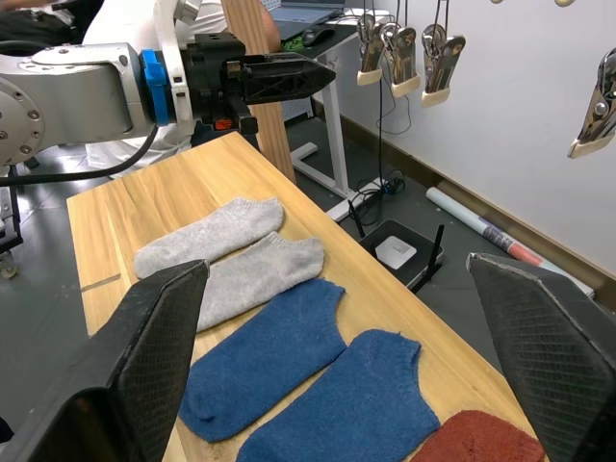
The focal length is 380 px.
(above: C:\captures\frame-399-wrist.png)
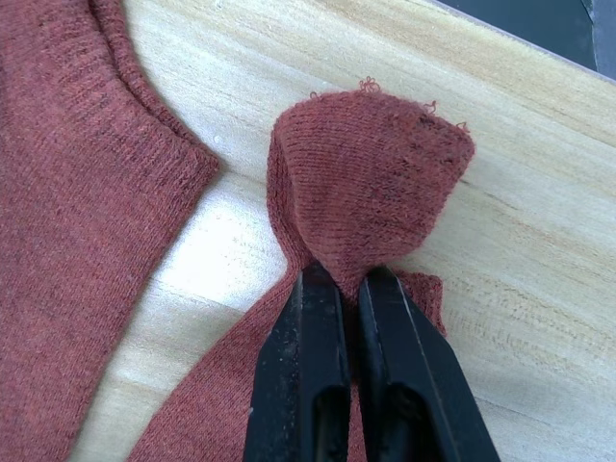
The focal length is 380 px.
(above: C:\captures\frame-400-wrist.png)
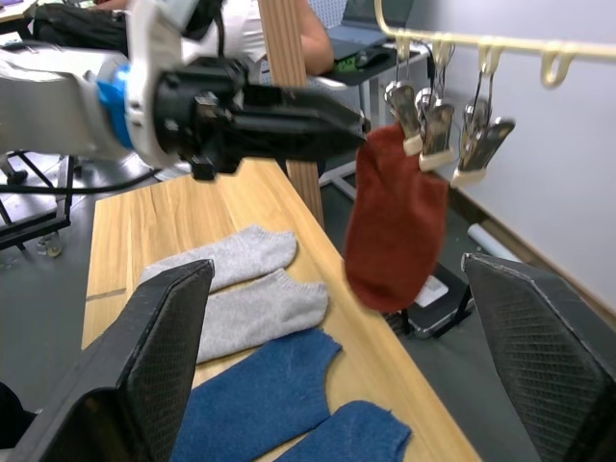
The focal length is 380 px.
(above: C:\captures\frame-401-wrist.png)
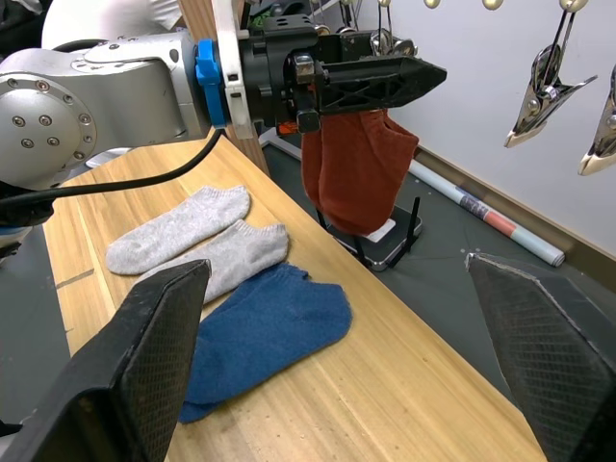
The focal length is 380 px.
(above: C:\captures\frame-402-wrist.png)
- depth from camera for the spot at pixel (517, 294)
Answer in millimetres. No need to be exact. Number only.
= 81
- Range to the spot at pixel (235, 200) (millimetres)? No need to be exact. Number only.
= 488
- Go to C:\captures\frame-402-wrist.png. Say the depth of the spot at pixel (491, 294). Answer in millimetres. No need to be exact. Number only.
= 93
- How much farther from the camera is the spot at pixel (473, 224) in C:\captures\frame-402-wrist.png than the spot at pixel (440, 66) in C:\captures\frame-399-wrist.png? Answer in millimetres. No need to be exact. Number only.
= 978
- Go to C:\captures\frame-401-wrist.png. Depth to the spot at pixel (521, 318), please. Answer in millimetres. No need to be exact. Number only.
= 78
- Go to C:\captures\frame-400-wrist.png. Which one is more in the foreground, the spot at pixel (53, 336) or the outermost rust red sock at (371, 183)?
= outermost rust red sock at (371, 183)
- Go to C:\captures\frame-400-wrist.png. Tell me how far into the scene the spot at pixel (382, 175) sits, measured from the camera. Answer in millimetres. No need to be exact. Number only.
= 73
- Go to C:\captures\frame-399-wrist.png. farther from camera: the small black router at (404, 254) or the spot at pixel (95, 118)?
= small black router at (404, 254)
